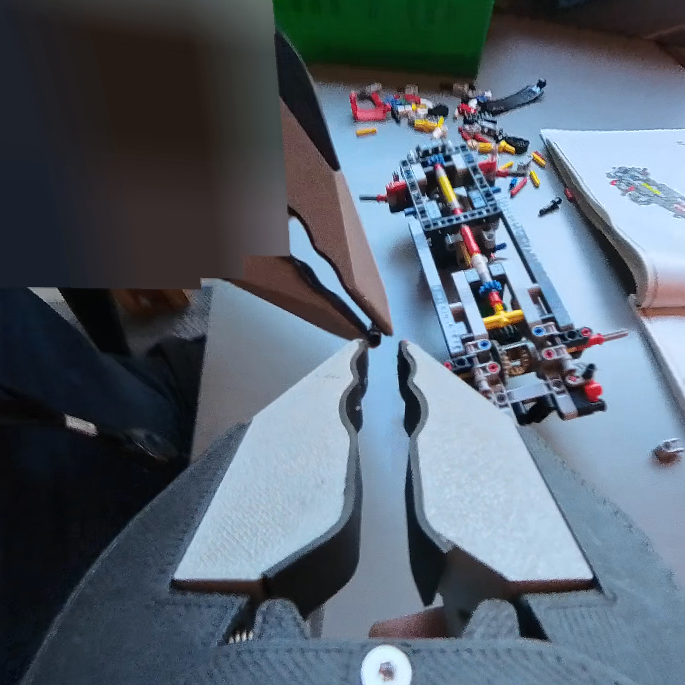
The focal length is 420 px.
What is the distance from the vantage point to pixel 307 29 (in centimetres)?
57.1

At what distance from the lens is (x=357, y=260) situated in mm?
165

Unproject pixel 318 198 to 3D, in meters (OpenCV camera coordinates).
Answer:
(-0.007, -0.053, 0.164)

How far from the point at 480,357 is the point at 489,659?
0.204 meters

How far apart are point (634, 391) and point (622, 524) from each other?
0.239m

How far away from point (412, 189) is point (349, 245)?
19.2cm

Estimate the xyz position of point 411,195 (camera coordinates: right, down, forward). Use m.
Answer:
(0.055, -0.108, 0.322)

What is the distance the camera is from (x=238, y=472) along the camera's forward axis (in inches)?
3.26

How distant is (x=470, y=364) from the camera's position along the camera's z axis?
0.232 meters

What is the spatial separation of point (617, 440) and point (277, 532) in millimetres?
245

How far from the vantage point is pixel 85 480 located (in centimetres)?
24.0

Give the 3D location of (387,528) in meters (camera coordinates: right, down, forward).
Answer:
(0.025, 0.100, 0.215)

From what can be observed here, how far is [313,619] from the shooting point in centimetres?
18.9

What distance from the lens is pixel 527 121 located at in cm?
48.1

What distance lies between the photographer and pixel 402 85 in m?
0.550

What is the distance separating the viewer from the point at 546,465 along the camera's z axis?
79mm

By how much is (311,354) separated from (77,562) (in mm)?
173
